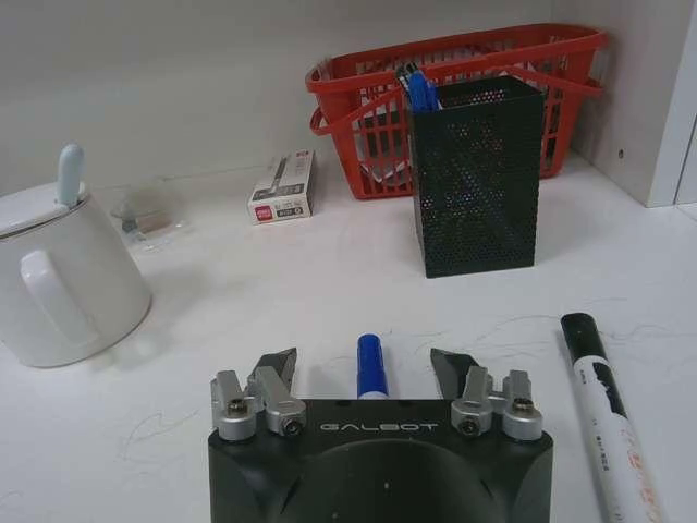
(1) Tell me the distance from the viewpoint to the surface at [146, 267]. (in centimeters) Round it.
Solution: About 35 cm
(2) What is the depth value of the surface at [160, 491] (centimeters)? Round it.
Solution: About 18 cm
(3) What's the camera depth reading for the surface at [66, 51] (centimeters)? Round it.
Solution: About 48 cm
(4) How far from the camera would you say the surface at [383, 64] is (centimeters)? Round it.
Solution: About 46 cm
